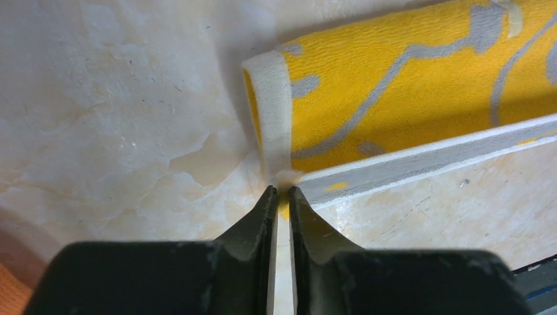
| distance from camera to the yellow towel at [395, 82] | 15.4 cm |
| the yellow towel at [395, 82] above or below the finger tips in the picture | above |
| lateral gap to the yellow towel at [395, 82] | right 6.1 cm |
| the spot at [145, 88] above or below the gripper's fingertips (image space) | above |
